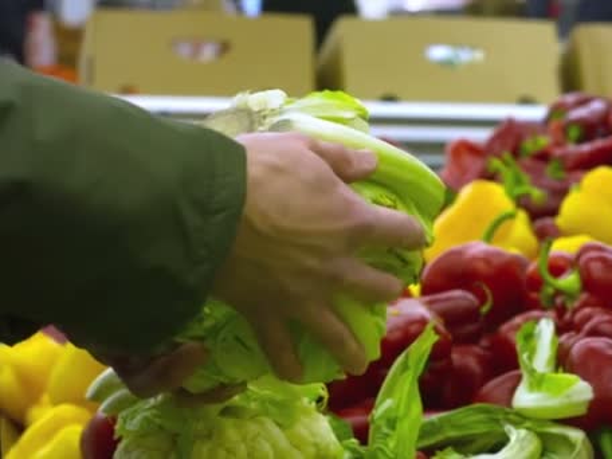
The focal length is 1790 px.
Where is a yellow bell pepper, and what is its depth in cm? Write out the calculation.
Location: (481, 219)
Edge pixels: (435, 220), (532, 224)
Span in pixels = sqrt((532 - 435)^2 + (224 - 220)^2) = 97 px
Physical span ≈ 9.2 cm
Distance from the camera = focal length * physical span / span in pixels = 1790 * 9.2 / 97 = 169.8 cm
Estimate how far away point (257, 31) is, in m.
2.28
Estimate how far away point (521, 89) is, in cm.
229.2
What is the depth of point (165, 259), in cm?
93.6
